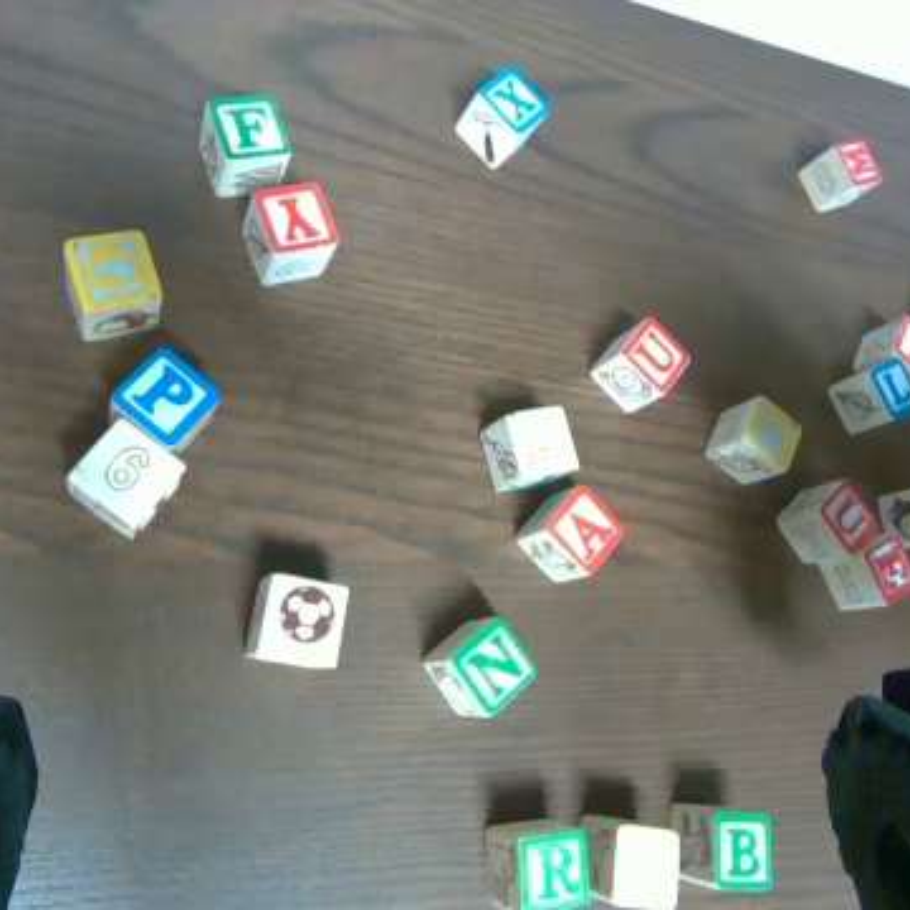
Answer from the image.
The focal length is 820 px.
**the pale block seen at (302, 605) broader than 13 millimeters**
Yep.

**the yellow block seen at (109, 269) broader than 50 millimeters**
Nope.

**the white-faced cube seen at (127, 471) broader than 20 millimeters**
Yep.

**what is distance of the yellow block seen at (109, 269) to the camera
I need it in millimeters. Just the number.**
311

**Tell me how far into the scene the white-faced cube seen at (127, 471) sits, measured from the camera. I need it in millimeters. Just the number.**
294

